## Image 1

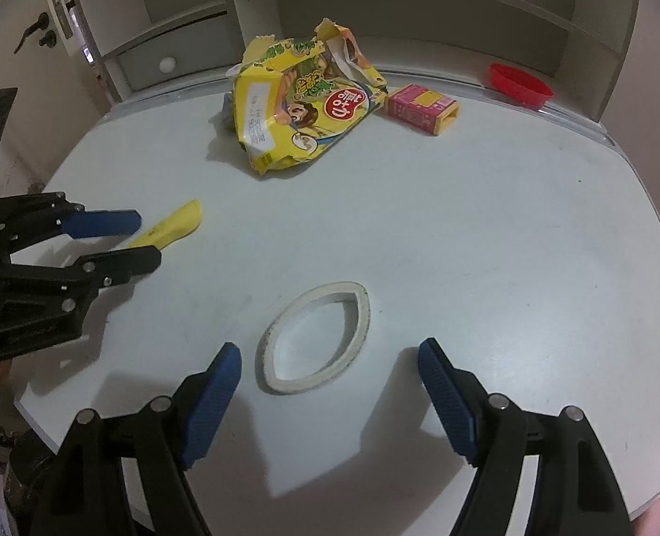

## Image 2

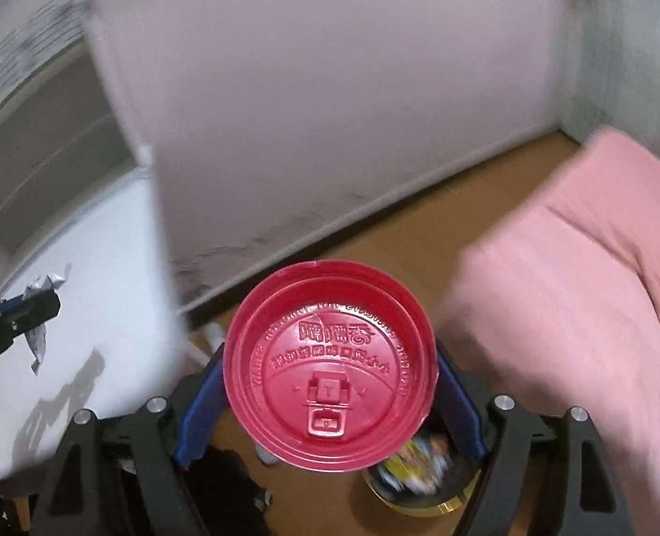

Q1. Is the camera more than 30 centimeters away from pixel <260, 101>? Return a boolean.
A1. true

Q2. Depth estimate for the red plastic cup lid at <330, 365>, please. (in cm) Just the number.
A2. 10.2

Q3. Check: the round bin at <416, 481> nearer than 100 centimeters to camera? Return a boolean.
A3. true

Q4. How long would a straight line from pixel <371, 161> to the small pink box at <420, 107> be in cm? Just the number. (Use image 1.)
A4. 6.6

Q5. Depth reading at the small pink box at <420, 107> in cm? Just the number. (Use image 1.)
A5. 18.7

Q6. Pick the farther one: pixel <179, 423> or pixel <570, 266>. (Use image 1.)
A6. pixel <570, 266>

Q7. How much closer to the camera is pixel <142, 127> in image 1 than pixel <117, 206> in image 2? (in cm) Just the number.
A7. 7.2

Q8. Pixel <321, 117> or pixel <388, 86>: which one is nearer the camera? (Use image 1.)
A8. pixel <321, 117>

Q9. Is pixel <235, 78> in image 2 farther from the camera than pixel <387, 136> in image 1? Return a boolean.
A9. true

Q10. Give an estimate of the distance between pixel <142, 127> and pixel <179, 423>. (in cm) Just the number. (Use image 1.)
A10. 33.8

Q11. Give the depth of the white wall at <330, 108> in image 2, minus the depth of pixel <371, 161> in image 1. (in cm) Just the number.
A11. 55.6

